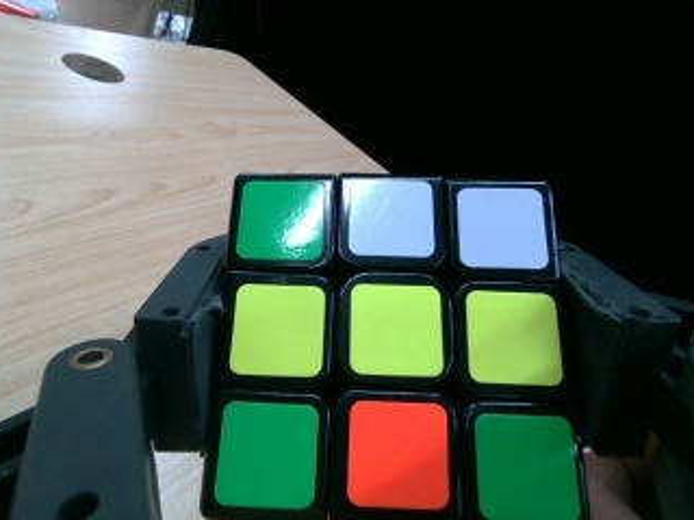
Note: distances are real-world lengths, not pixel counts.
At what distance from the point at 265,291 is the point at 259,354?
0.038ft

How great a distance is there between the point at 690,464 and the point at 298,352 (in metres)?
0.060

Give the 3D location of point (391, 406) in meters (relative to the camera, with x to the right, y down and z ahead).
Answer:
(0.008, 0.025, 0.082)

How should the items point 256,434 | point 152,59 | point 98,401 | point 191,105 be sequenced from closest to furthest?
point 98,401 < point 256,434 < point 191,105 < point 152,59

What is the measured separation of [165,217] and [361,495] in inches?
9.86

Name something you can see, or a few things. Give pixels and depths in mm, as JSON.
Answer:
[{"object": "cube", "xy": [391, 345], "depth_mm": 84}]

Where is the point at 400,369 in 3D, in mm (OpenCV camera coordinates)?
(9, 19, 83)

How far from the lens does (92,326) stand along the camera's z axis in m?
0.207

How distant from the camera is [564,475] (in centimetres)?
7.7

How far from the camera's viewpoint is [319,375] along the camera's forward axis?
83 mm

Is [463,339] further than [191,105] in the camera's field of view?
No

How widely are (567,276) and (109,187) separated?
0.908 feet

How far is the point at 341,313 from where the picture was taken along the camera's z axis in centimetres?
8.6

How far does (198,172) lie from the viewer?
0.351m

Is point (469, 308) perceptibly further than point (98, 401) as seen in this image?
Yes

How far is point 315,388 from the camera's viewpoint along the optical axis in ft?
0.273

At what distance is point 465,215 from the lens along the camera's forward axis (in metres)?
0.092

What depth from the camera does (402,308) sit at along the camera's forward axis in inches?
3.37
